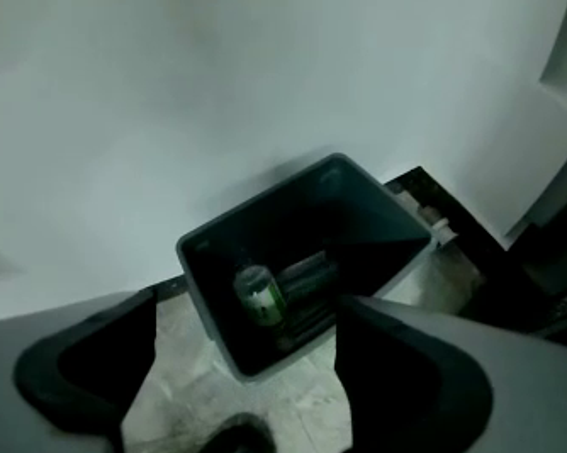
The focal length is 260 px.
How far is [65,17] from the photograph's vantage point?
0.398 feet

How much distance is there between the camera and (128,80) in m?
0.193

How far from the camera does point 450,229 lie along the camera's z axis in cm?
56.4

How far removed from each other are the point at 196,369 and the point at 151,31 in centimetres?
54.9

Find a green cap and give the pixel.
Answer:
(257, 292)

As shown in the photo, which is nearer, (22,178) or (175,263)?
(22,178)

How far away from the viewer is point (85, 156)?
0.754ft

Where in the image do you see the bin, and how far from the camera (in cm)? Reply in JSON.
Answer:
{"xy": [359, 211], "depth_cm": 39.3}

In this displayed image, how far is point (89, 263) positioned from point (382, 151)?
56.8 centimetres

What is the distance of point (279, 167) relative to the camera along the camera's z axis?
0.382 m

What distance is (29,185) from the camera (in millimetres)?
217

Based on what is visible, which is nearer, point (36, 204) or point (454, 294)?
point (36, 204)

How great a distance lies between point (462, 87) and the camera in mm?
395

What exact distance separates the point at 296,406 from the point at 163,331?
0.298 meters

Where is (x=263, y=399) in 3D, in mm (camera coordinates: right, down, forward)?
(-28, 318, 442)

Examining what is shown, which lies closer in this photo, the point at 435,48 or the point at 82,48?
the point at 82,48

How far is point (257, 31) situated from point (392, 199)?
0.844 ft

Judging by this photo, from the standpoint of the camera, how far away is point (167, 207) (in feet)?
1.120

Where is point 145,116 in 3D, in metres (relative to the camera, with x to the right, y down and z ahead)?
(-0.146, -0.114, 0.230)
